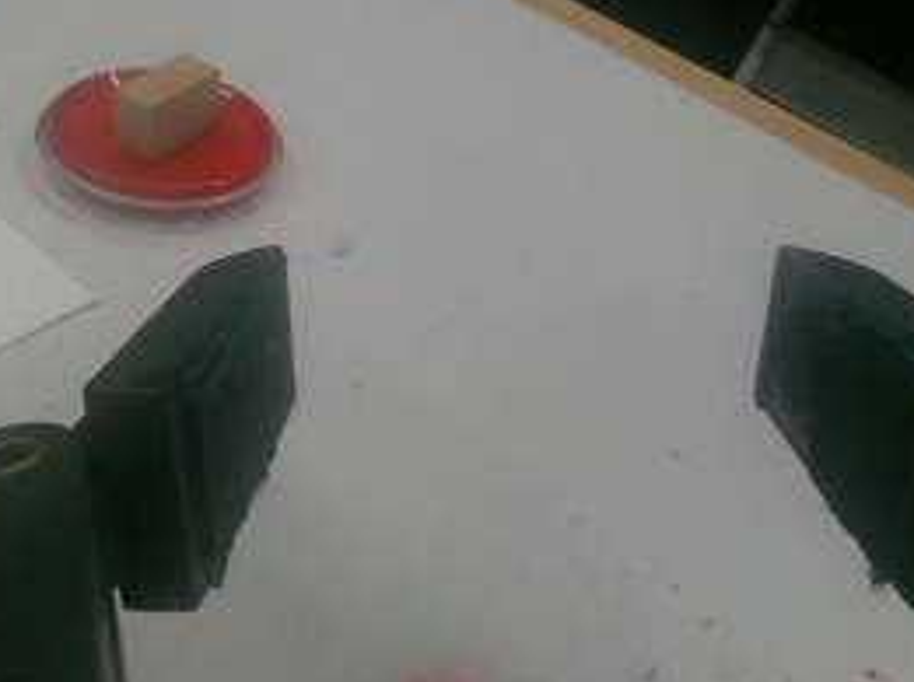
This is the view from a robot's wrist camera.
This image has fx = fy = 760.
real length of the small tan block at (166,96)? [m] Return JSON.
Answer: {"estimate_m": 0.037}
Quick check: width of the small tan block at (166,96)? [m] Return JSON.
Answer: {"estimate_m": 0.024}
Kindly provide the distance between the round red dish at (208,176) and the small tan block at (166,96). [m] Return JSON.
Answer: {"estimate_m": 0.028}
